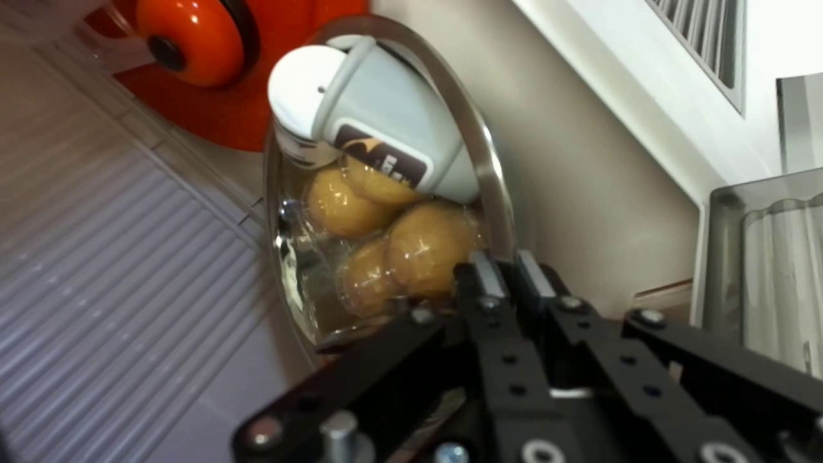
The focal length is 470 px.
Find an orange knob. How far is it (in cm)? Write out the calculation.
Position in the image: (192, 41)
Edges: (147, 44), (242, 44)
Apparent span = 242 - 147 = 95 px
Real span ≈ 5.6 cm
Distance from the camera = focal length * real span / apparent span = 470 * 5.6 / 95 = 27.7 cm
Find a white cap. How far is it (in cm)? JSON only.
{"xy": [300, 91], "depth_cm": 18.5}
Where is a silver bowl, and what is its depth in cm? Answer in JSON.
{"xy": [488, 161], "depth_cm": 15.8}
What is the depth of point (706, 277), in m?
0.172
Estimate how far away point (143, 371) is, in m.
0.358
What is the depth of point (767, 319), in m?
0.156
